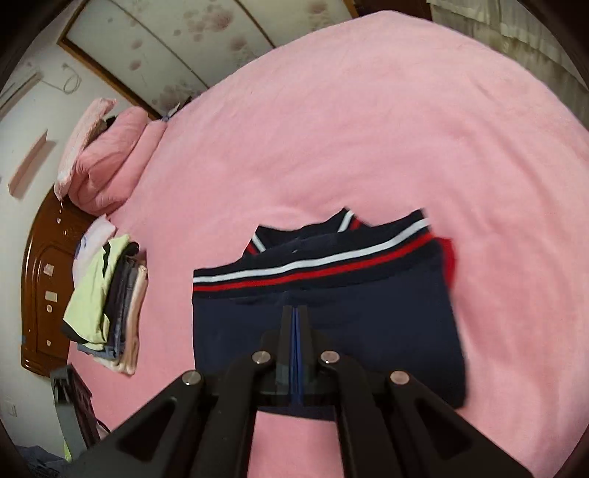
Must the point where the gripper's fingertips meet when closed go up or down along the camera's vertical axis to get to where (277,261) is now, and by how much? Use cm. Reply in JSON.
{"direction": "up", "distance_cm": 2.7}

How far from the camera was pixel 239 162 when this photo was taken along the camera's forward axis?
413 millimetres

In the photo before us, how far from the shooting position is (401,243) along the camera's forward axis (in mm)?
189

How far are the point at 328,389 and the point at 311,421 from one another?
169 mm

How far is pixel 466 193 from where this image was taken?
7.21 inches

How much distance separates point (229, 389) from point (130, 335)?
0.49 meters

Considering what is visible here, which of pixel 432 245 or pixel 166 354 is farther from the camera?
pixel 166 354

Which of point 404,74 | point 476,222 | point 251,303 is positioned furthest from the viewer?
point 404,74

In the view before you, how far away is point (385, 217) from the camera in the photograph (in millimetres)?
227

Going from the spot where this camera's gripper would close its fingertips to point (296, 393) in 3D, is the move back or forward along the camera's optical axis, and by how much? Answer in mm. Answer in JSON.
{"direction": "back", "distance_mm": 62}

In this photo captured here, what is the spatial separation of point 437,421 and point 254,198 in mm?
347

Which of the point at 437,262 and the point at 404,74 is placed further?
the point at 404,74

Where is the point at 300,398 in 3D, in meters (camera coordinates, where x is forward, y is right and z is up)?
(0.065, 0.002, -0.049)

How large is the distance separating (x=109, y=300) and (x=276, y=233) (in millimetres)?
403

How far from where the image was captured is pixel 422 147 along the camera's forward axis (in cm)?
23.0

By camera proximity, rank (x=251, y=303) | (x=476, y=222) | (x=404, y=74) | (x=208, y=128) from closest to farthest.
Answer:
(x=476, y=222) < (x=251, y=303) < (x=404, y=74) < (x=208, y=128)

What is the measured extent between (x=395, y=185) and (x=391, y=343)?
171 millimetres

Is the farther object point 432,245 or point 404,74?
point 404,74

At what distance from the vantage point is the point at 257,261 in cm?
26.4

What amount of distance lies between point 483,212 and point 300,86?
1.649ft

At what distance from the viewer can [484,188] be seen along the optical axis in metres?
0.17

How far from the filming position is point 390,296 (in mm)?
183

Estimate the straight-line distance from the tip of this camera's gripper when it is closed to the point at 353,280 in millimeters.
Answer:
90

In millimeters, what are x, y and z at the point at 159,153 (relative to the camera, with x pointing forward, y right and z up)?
(890, -676, 495)

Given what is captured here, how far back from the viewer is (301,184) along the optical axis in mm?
306

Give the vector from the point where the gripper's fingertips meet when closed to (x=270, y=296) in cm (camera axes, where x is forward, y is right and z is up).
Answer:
(11.6, -2.9, -1.2)

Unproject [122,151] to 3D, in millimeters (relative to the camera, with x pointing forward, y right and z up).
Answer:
(834, -917, 533)
